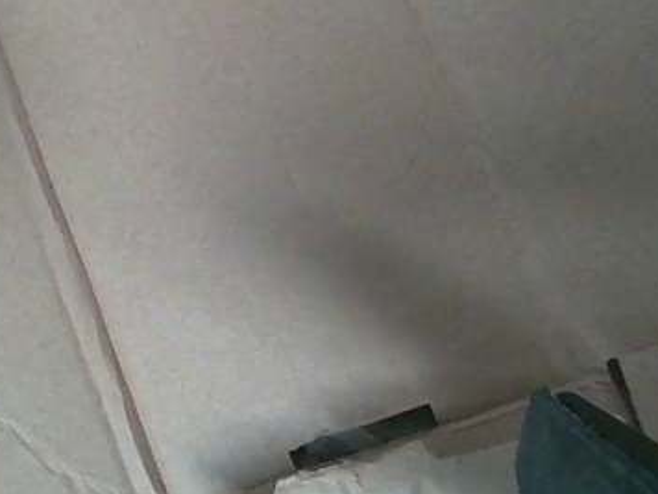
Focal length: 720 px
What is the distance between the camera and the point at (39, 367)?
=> approx. 0.164 metres
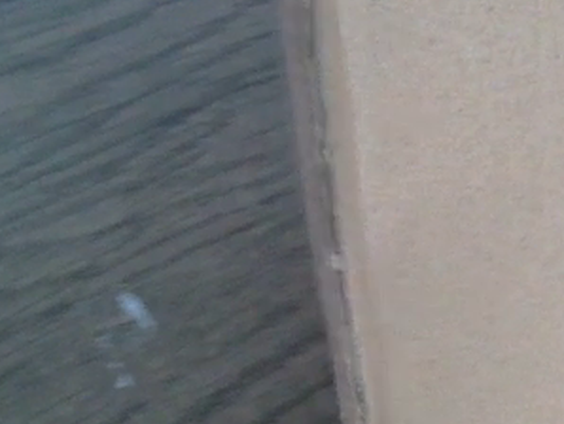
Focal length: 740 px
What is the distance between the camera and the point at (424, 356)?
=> approx. 0.156 metres
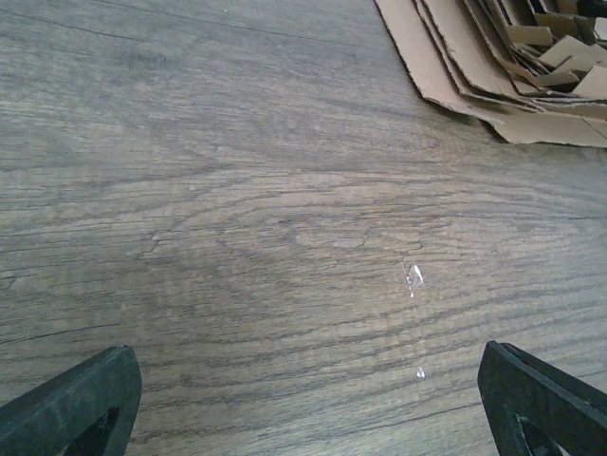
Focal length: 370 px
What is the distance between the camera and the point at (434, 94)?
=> approx. 0.335 metres
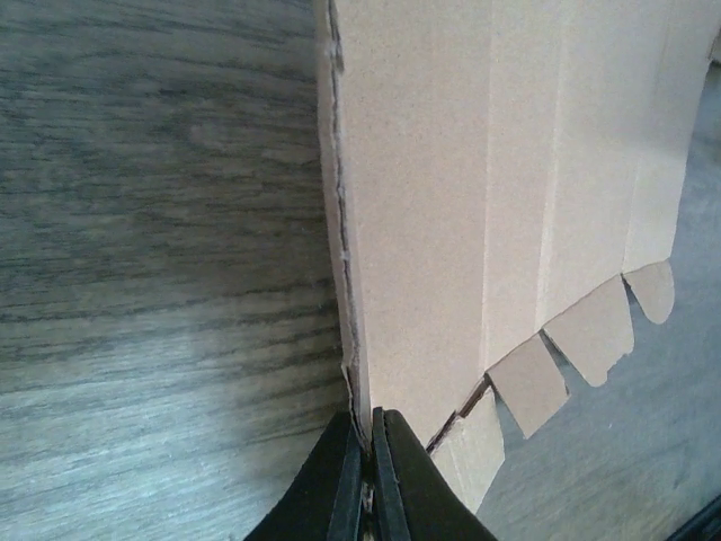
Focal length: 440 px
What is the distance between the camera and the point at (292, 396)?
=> approx. 0.166 metres
